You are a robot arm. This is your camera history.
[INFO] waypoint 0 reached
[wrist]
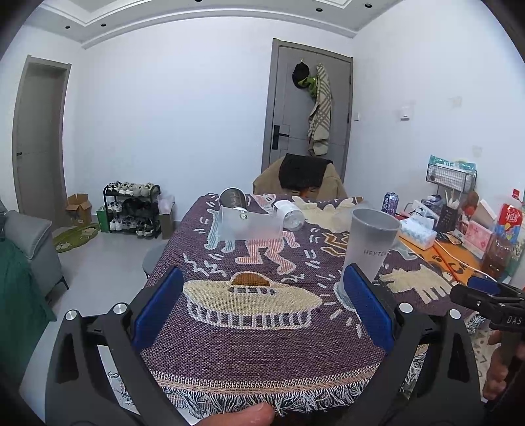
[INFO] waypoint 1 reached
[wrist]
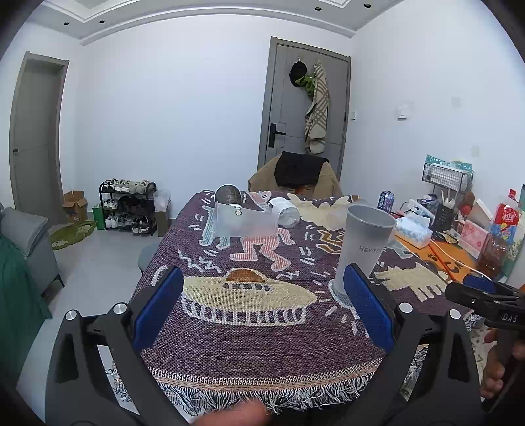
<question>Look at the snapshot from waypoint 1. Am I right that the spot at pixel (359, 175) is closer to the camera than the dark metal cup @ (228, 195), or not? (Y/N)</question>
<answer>N</answer>
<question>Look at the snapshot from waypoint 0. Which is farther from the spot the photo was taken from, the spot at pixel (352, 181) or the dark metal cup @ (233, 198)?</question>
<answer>the spot at pixel (352, 181)</answer>
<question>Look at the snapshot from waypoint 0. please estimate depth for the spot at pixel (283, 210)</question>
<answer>57 centimetres</answer>
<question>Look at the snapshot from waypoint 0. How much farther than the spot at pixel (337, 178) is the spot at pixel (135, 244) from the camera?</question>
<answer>56 centimetres</answer>
